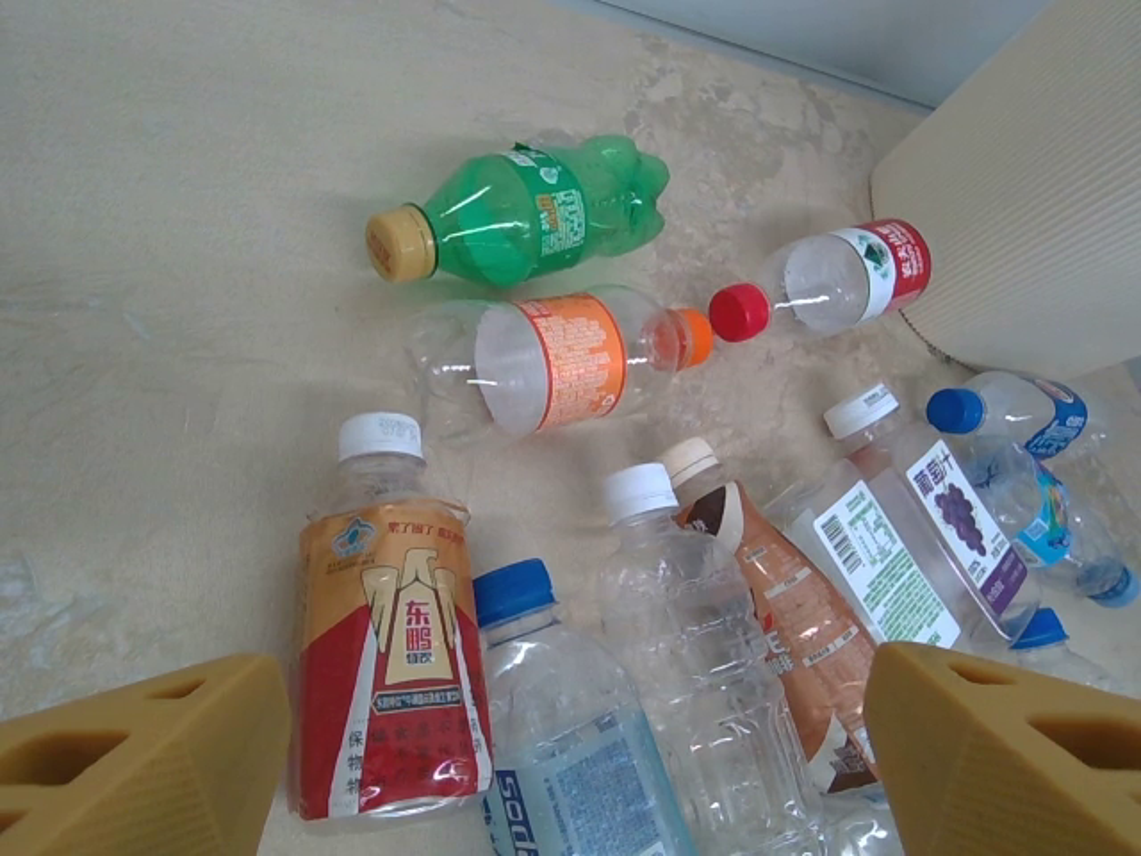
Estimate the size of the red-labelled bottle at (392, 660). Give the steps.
Actual size ≈ 13.0 cm
Opposite edges: (392, 414), (392, 821)
Apparent size = 821 − 414 = 407 px
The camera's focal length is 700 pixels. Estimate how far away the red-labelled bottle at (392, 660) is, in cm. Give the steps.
Depth = focal length × actual size ÷ apparent size = 700 × 13.0 ÷ 407 = 22.4 cm
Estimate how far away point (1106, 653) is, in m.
0.481
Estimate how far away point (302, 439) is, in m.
0.278
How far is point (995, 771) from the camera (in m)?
0.066
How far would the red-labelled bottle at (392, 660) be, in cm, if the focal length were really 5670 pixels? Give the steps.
Depth = focal length × actual size ÷ apparent size = 5670 × 13.0 ÷ 407 = 181.1 cm
